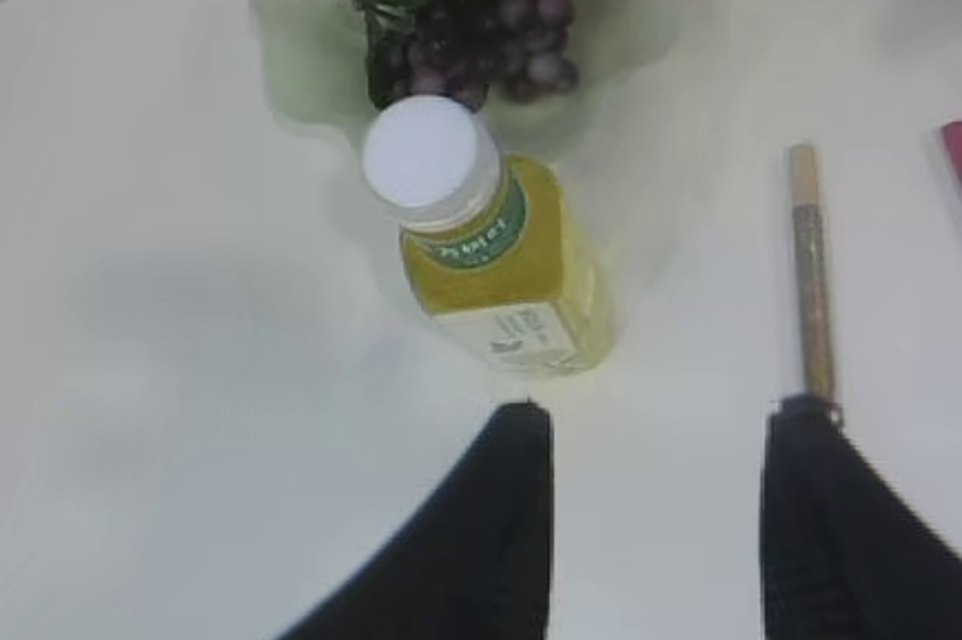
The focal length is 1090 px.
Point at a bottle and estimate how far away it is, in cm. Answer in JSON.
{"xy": [497, 260], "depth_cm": 37.7}
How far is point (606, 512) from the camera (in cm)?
48.4
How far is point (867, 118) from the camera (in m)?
0.537
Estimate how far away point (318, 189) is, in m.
0.562
